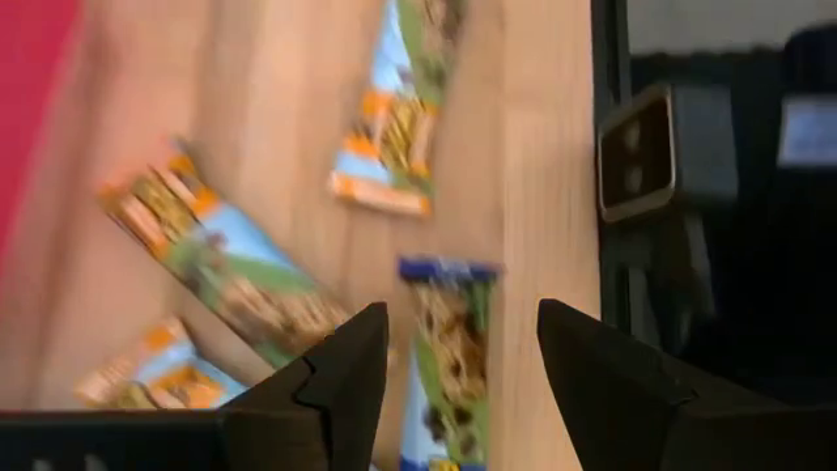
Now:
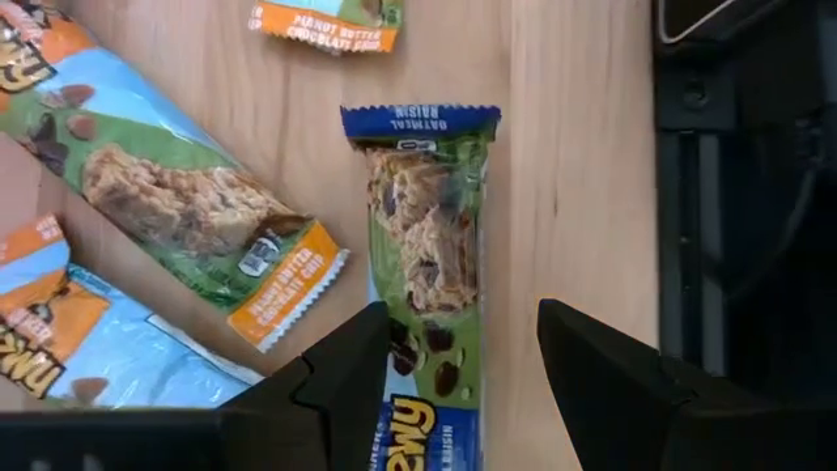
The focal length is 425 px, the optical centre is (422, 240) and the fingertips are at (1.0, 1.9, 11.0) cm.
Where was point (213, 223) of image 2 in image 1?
[304, 332]
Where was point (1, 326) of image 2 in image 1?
[151, 401]
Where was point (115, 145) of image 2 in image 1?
[239, 276]
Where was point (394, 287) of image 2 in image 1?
[433, 384]
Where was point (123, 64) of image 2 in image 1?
[241, 214]
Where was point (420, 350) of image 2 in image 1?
[450, 427]
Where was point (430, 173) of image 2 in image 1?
[455, 306]
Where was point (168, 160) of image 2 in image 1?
[274, 286]
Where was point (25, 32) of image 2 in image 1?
[183, 197]
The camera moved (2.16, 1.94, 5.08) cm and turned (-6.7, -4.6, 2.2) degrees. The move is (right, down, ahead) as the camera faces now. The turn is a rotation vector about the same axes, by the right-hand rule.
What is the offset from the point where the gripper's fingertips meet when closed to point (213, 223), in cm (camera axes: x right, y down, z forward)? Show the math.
In image 1: (304, 332)
Lens distortion: small
Corrected for the turn = (304, 332) rotated by (6.7, 4.6, -2.2) degrees = (344, 283)
Disparity in x = 344 - 213 = 131 px
Pixels from centre = 344 - 422 = -78 px
Depth = (focal length × move right - pixels from centre × move ahead) / disparity = (425 × 2.16 - (-78) × 5.08) / 131 = (918 - (-396.24)) / 131 = 1314.24 / 131 = 10.0 cm
Right of the camera = (x - centre x) × depth / focal length = (213 - 422) × 10.0 / 425 = -4.9 cm
Down from the camera = (y - centre y) × depth / focal length = (223 - 240) × 10.0 / 425 = -0.4 cm
Offset = (right, down, depth) - fingertips = (-4.9, -0.4, 10.0) - (1.0, 1.9, 11.0) = (-5.9, -2.3, -1.0) cm
Would closing now pinch that exact spot? no
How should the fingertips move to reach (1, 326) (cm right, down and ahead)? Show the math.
In image 1: (151, 401)
Lens distortion: small
Corrected for the turn = (151, 401) rotated by (6.7, 4.6, -2.2) degrees = (210, 349)
Disparity in x = 210 - 1 = 209 px
Pixels from centre = 210 - 422 = -212 px
Depth = (focal length × move right - pixels from centre × move ahead) / disparity = (425 × 2.16 - (-212) × 5.08) / 209 = (918 - (-1076.96)) / 209 = 1994.96 / 209 = 9.5 cm
Right of the camera = (x - centre x) × depth / focal length = (1 - 422) × 9.5 / 425 = -9.4 cm
Down from the camera = (y - centre y) × depth / focal length = (326 - 240) × 9.5 / 425 = 1.9 cm
Offset = (right, down, depth) - fingertips = (-9.4, 1.9, 9.5) - (1.0, 1.9, 11.0) = (-10.4, 0.0, -1.5) cm
Would closing now pinch that exact spot? no
